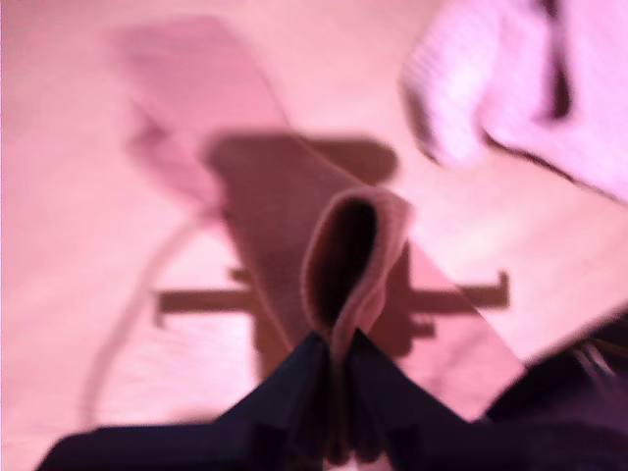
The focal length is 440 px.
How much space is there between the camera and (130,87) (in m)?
0.25

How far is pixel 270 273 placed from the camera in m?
0.23

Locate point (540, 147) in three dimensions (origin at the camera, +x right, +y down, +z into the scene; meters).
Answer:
(0.118, -0.050, 0.239)

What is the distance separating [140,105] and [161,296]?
10.8 centimetres

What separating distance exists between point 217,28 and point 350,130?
0.10 metres

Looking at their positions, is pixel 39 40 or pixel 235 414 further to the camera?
pixel 39 40

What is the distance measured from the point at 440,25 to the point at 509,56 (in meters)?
0.04

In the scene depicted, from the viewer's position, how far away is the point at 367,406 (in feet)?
0.29

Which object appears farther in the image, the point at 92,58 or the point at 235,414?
the point at 92,58

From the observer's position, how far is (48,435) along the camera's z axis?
0.792 feet

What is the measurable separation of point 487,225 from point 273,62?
14.9cm

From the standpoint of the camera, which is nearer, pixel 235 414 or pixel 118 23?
pixel 235 414

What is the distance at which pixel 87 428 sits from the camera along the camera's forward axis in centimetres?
24.1

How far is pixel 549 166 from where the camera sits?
0.24 meters

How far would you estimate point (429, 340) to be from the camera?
23.5 cm

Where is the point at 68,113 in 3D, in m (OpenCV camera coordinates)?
(-0.144, -0.073, 0.255)

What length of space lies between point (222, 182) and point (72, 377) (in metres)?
0.13

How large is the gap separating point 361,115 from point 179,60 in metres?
0.11

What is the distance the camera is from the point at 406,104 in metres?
0.24

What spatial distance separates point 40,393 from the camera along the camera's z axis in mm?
243

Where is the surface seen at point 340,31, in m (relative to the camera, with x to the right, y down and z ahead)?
(0.011, -0.118, 0.251)
